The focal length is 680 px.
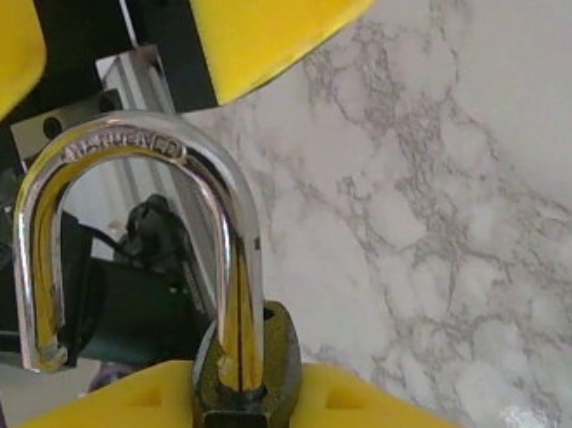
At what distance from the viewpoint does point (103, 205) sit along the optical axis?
594mm

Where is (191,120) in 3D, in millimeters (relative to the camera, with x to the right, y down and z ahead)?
(-73, -72, 516)

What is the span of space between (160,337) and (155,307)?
0.060 ft

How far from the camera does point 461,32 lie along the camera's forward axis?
1.099 ft

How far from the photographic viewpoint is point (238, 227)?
0.231 ft

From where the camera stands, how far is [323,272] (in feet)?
1.21

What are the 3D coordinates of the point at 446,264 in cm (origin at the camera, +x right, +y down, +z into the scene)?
(7.0, 2.1, 31.1)

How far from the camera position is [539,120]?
0.959ft

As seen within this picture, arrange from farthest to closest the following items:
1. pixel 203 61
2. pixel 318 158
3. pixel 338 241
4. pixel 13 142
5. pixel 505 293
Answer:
pixel 318 158, pixel 338 241, pixel 505 293, pixel 203 61, pixel 13 142

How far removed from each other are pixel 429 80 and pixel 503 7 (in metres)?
0.05

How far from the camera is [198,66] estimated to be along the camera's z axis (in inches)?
6.84

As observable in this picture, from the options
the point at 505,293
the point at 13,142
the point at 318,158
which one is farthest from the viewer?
the point at 318,158

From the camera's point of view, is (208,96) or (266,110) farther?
(266,110)

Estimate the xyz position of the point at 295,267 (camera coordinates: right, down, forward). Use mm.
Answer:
(5, 29, 385)

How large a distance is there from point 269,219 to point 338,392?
0.33 meters

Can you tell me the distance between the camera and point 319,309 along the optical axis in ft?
1.19

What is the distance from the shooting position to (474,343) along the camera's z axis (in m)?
0.29

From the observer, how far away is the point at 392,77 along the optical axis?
36.5 centimetres

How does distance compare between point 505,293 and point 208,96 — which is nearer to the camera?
point 208,96

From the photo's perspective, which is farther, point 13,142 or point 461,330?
point 461,330

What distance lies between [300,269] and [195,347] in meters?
0.11

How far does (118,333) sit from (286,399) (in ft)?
1.16

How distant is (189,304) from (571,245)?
0.26 m
